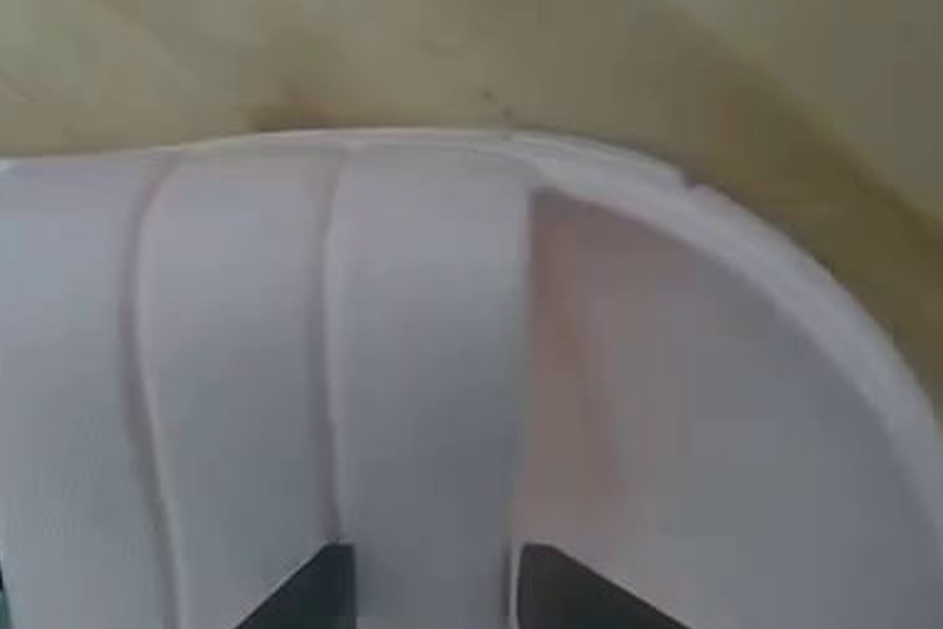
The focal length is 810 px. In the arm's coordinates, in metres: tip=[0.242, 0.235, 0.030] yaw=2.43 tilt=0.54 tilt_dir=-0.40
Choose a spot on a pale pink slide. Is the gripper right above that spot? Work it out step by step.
Pale pink slide: pixel (332, 454)
Spot straight below the gripper: (472, 541)
Offset right in the picture ≈ -0.022 m
Offset up in the picture ≈ 0.009 m
Picture right, in the arm's axes = (cos(yaw), sin(yaw)) = (cos(2.43), sin(2.43)) = (-0.757, 0.653)
Picture up, in the arm's axes = (-sin(yaw), cos(yaw)) = (-0.653, -0.757)
Move = offset right * picture right + offset up * picture up = -0.022 * (-0.757, 0.653) + 0.009 * (-0.653, -0.757) = (0.011, -0.021) m
Target = tip + move = (0.242, 0.235) + (0.011, -0.021) = (0.253, 0.214) m
Length of the move = sqrt(0.011^2 + (-0.021)^2) = 0.024 m
Lined up (within 0.02 m)? 0.024 >= 0.02, so no
